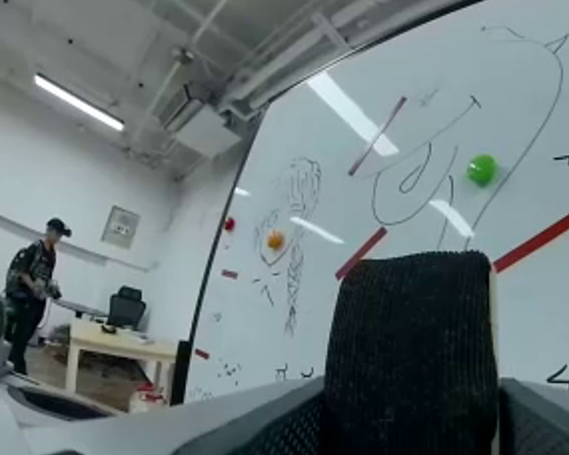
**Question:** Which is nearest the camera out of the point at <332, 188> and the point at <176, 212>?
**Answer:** point at <332, 188>

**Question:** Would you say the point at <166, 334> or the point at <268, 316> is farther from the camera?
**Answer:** point at <166, 334>

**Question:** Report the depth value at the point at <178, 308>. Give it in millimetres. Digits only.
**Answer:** 3590

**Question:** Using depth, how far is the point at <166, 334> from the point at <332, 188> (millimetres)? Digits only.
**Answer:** 3873

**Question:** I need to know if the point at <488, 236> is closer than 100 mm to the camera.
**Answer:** No.

